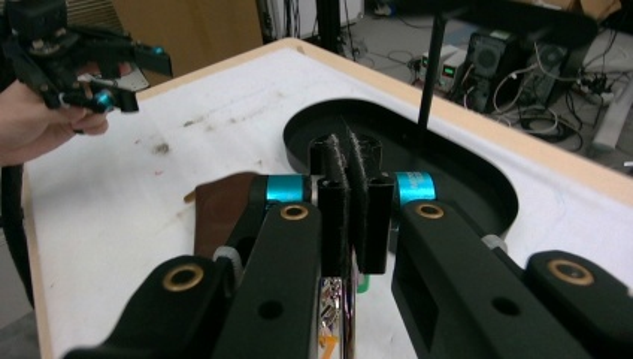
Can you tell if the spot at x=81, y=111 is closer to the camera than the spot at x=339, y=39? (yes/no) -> yes
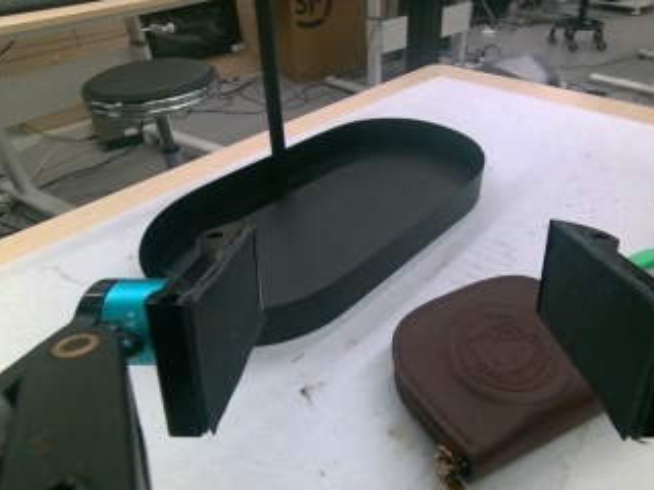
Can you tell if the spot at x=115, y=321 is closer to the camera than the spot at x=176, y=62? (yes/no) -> yes
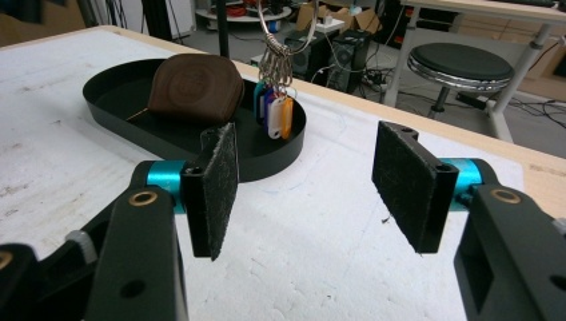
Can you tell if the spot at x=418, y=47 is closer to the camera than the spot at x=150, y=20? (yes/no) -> yes
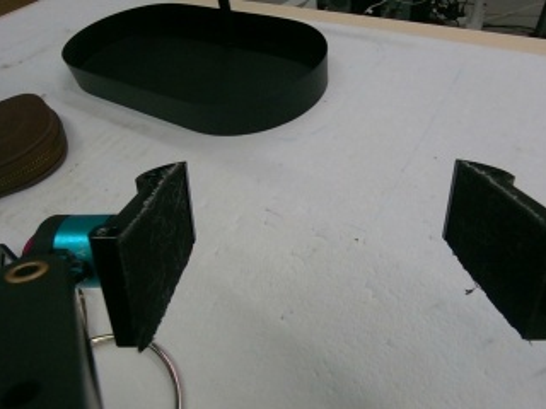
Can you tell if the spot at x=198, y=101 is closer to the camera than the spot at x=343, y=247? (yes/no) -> no
